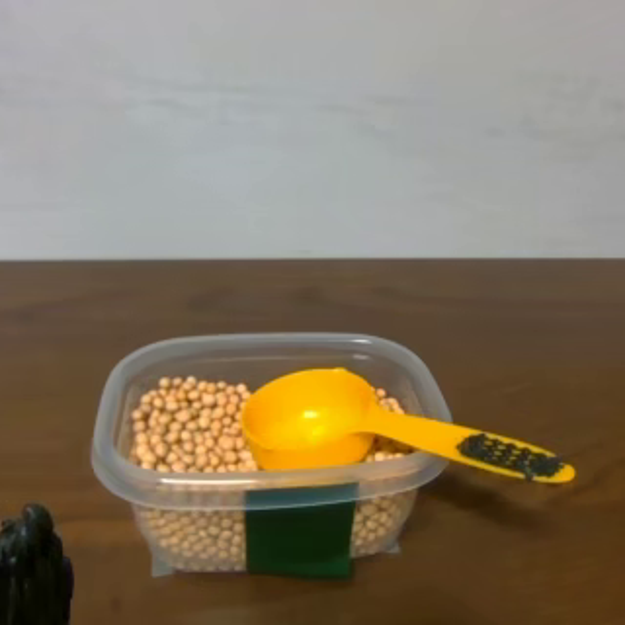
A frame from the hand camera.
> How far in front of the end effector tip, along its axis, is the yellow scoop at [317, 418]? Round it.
7 inches from the fingertips.
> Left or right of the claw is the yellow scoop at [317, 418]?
Should be left.
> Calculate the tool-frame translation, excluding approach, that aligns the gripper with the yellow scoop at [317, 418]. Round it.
It's 1 inch left and 3 inches down in the gripper's frame.
